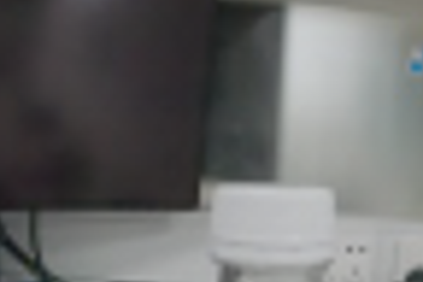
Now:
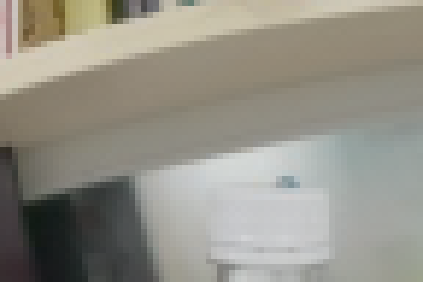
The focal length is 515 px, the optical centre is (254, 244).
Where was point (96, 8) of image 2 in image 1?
out of view
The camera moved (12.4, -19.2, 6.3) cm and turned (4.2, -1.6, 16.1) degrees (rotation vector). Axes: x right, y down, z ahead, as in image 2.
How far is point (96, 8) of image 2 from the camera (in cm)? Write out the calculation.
In image 1: out of view, so can't triangulate
Estimated depth ≈ 33.2 cm
